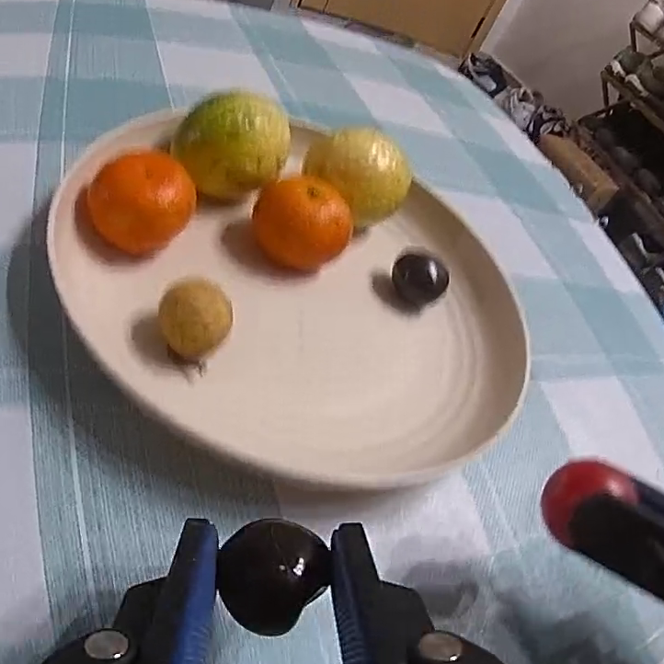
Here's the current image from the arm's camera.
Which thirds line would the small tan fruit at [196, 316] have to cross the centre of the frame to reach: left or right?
right
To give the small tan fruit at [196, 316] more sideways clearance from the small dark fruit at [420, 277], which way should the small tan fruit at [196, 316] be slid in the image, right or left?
left
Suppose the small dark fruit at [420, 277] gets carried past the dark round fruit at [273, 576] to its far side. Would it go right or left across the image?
left
